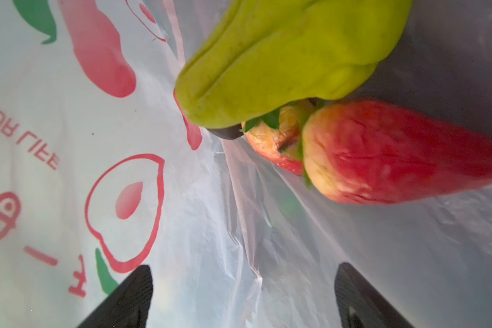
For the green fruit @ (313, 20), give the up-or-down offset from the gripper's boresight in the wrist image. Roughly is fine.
On the wrist cam picture, the green fruit @ (313, 20) is away from where the fingers aim, vertically, by 88 mm up.
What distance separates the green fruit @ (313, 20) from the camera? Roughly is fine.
From the look of it, the green fruit @ (313, 20) is 73 mm from the camera.
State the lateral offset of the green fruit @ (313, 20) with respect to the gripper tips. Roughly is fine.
To be in line with the green fruit @ (313, 20), the fingertips should slide 24 mm to the right.
